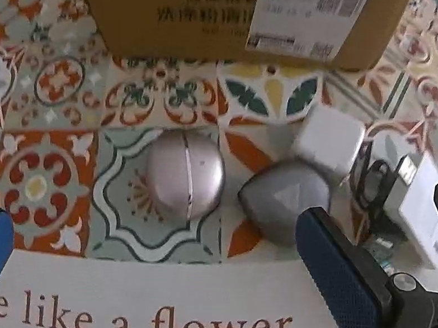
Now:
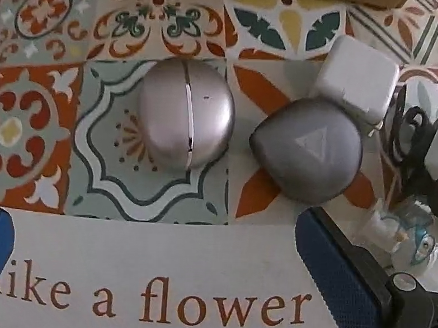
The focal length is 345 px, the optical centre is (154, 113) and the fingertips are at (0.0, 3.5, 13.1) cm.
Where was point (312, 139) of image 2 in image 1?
[288, 194]
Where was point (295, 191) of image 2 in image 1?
[275, 235]
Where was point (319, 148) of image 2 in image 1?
[293, 201]
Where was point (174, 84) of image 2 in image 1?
[175, 149]
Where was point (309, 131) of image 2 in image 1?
[285, 186]
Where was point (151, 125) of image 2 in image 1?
[157, 183]
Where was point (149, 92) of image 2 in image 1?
[155, 155]
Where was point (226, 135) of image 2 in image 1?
[219, 191]
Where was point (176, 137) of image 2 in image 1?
[178, 193]
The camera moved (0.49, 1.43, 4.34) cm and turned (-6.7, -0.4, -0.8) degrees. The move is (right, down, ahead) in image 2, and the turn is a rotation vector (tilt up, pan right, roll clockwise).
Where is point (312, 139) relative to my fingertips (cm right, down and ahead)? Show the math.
Match in image 1: (288, 194)
Lens distortion: large, but it mostly cancels out here
Without the rotation = (288, 194) rotated by (6.7, 0.4, 0.8) degrees = (287, 154)
Shift in x = 287 - 312 = -25 px
Pixels from centre = 287 - 154 = 133 px
Depth = (focal length · move right - pixels from centre · move ahead) / shift = (345 · 0.49 - 133 · 4.34) / (-25) = (169.05 - 577.22) / (-25) = -408.17 / (-25) = 16.3 cm
Right of the camera ≈ 8.1 cm
Down from the camera ≈ 1.3 cm
Offset = (right, down, depth) - fingertips = (8.1, 1.3, 16.3) - (0.0, 3.5, 13.1) = (8.1, -2.2, 3.2) cm
Would closing now pinch that exact spot? no
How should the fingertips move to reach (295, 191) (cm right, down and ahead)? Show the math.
Match in image 1: (275, 235)
Lens distortion: large, but it mostly cancels out here
Without the rotation = (275, 235) rotated by (6.7, 0.4, 0.8) degrees = (272, 193)
Shift in x = 272 - 295 = -23 px
Pixels from centre = 272 - 154 = 118 px
Depth = (focal length · move right - pixels from centre · move ahead) / shift = (345 · 0.49 - 118 · 4.34) / (-23) = (169.05 - 512.12) / (-23) = -343.07 / (-23) = 14.9 cm
Right of the camera ≈ 6.6 cm
Down from the camera ≈ 3.6 cm
Offset = (right, down, depth) - fingertips = (6.6, 3.6, 14.9) - (0.0, 3.5, 13.1) = (6.6, 0.1, 1.8) cm
Would closing now pinch that exact spot? no
